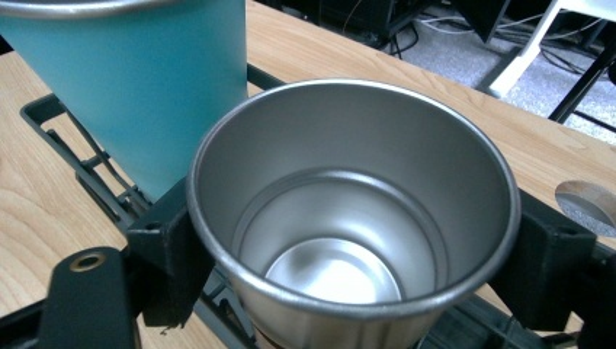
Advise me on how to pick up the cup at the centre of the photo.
Grip it evenly on opposite sides and keep it upright as you lift.
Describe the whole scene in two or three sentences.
A shiny metal cup sits between the black fingers of a gripper, with a teal cup to its left. Both are above a dark rack-like item on a light wood-grain surface. Cables and a grey floor can be seen in the background.
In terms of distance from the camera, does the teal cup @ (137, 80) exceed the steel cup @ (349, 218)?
Nope.
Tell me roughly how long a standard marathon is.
About 42 kilometres (26 miles)
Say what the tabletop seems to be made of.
Wood or wood-effect laminate
